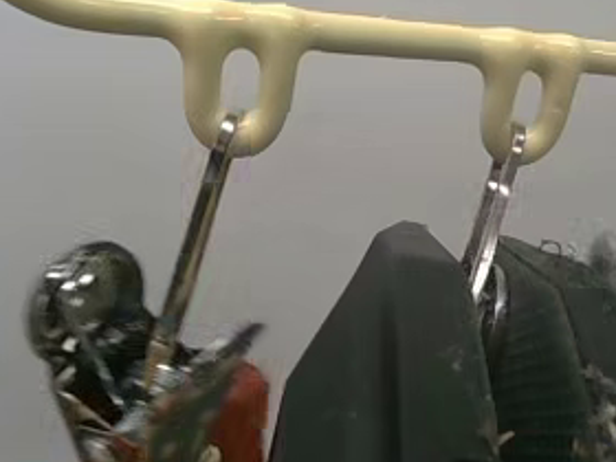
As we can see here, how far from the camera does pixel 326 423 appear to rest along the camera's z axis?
6.7cm

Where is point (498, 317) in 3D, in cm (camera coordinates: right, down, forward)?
(1.9, 0.9, 8.5)

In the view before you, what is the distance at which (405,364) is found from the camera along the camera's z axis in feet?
0.221

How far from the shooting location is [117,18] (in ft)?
0.367

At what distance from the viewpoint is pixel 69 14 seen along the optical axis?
111 mm

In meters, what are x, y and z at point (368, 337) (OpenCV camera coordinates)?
(0.005, 0.009, 0.072)

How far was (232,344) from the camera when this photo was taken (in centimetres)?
12.7

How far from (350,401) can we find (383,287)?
0.54 inches

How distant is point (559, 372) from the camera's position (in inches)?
2.82

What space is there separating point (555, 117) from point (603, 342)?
7.1cm

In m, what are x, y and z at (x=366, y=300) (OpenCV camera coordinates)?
(0.005, 0.006, 0.077)

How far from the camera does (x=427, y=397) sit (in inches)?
2.55

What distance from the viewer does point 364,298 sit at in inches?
3.05

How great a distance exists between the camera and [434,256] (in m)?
0.080
